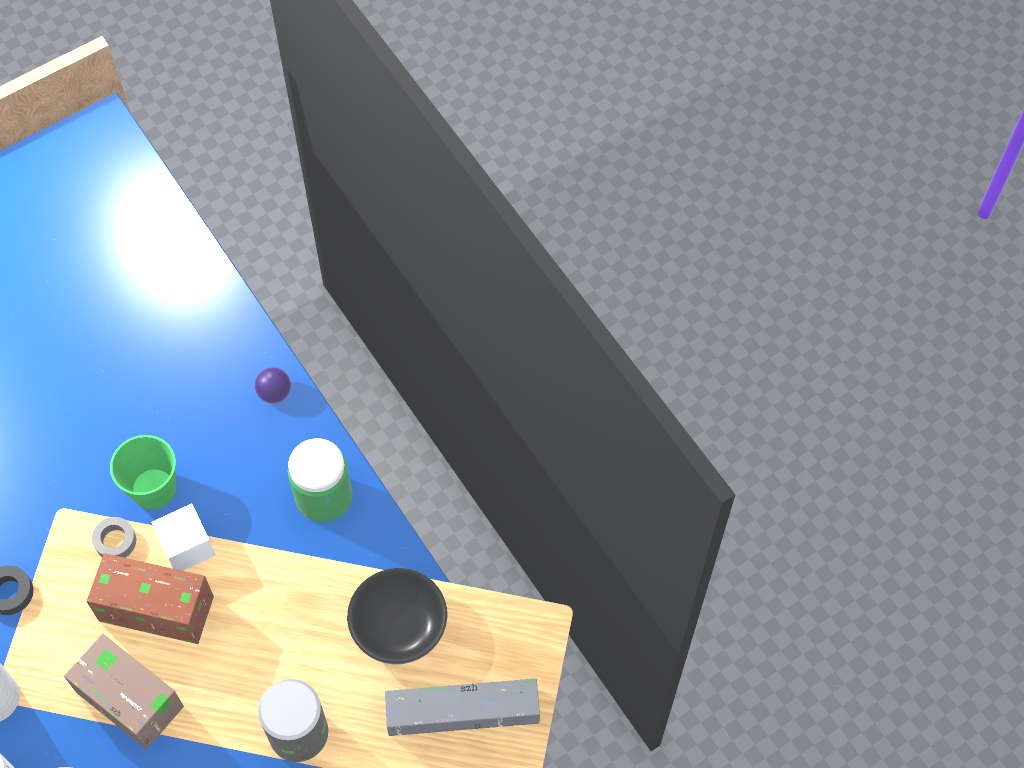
pixel (146,27) vs the box at (150,598) farther - pixel (146,27)
camera depth of the ball at (272,385) - 8 ft
the box at (150,598)–pixel (477,580) distance - 4 ft
the jar at (320,480) distance from lens - 7 ft
farther from viewpoint pixel (144,533) vs pixel (477,580) - pixel (477,580)
pixel (336,358) observed depth - 11 ft
shallower of pixel (650,8) and pixel (315,468) - pixel (315,468)
